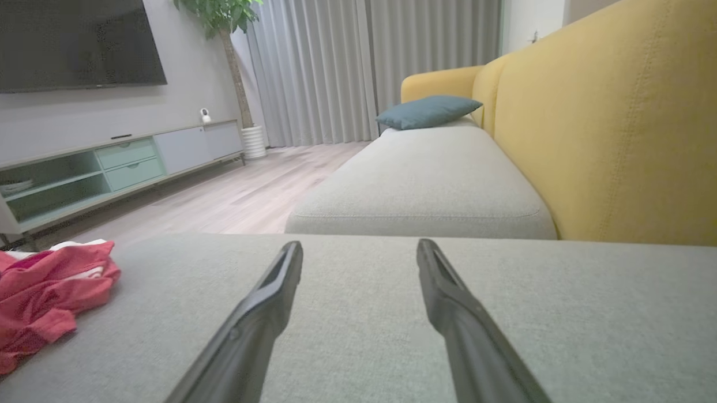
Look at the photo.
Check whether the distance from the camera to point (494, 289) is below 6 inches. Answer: No.
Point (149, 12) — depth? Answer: About 247.5 centimetres.
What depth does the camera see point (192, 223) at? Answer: Close to 161.8 centimetres.
